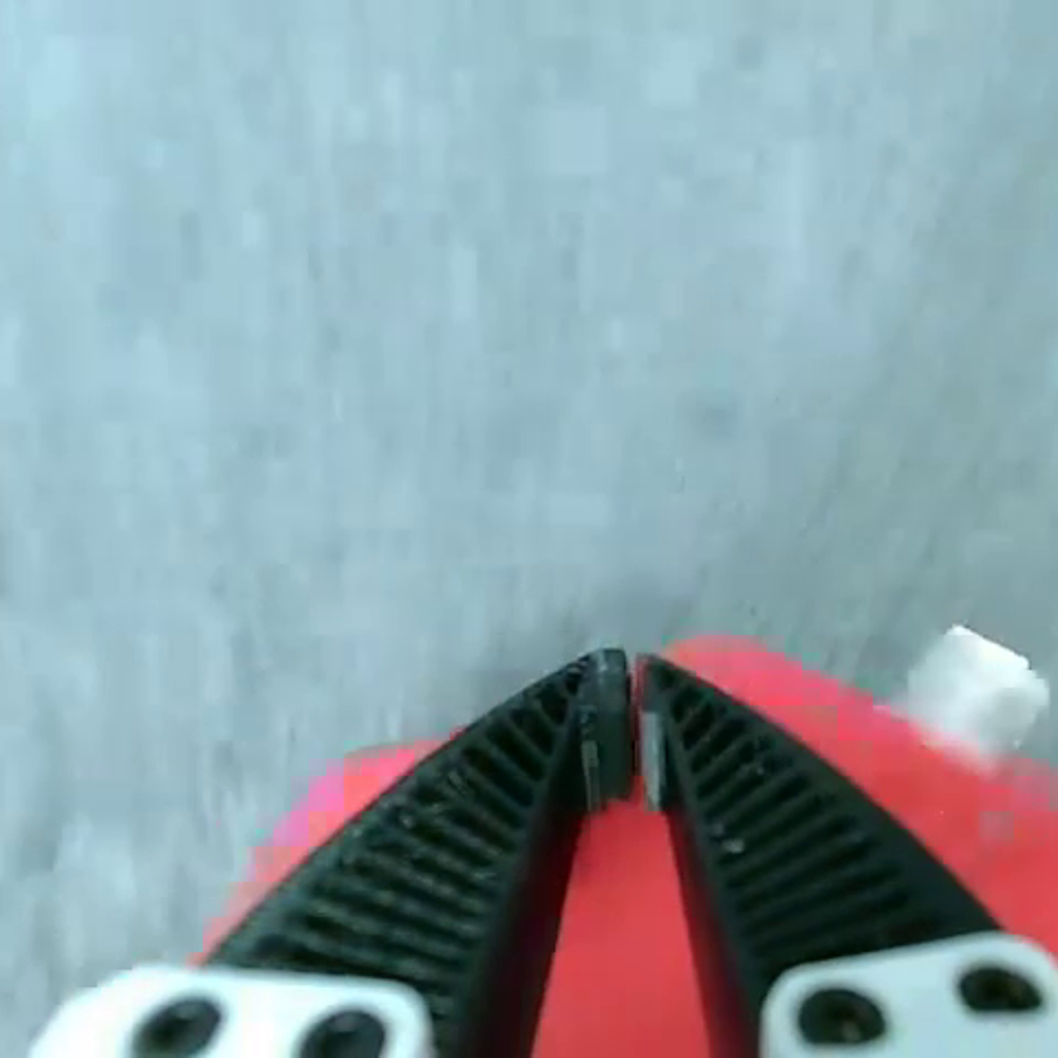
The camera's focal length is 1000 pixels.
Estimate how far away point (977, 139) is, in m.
0.18
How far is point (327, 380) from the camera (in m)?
0.17
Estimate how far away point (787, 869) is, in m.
0.09
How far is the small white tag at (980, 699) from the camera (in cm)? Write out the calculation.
Real span ≈ 2.4 cm
Edge pixels: (923, 656), (1027, 734)
Apparent span = √((1027 − 923)² + (734 − 656)²) = 130 px
Distance from the camera = focal length × real span ÷ apparent span = 1000 × 2.4 ÷ 130 = 18.5 cm
